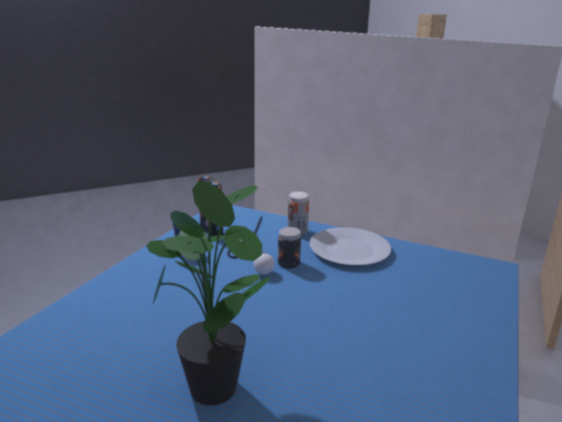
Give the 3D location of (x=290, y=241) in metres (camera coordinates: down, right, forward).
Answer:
(0.083, 0.026, 1.322)

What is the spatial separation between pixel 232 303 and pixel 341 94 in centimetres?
113.9

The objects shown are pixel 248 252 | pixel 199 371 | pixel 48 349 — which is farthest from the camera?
pixel 48 349

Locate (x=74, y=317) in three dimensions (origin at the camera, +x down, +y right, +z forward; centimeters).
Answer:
(24.5, -47.4, 113.7)

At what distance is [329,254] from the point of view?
56.13 inches

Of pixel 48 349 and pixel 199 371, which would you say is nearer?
pixel 199 371

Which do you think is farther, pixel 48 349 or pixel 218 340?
pixel 48 349

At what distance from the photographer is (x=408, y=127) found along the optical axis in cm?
172.2

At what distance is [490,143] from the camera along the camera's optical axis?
5.318ft

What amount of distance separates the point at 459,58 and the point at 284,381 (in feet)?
3.926

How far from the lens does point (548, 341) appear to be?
2.176 metres

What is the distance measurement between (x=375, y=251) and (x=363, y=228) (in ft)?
1.639

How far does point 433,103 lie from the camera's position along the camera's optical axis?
5.432ft

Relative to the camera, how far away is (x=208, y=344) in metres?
0.881

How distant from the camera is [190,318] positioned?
1.138m

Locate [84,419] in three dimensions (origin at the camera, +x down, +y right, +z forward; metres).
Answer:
(0.365, -0.343, 0.865)

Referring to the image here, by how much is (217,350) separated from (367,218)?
1.168m

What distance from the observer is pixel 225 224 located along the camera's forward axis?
0.757 meters

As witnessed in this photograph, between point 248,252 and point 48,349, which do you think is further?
point 48,349

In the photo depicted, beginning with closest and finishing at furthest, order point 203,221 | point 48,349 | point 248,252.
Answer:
point 248,252 → point 48,349 → point 203,221

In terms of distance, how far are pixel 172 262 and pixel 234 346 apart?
0.562 m

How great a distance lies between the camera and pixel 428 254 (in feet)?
4.752

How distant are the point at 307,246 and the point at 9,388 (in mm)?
837
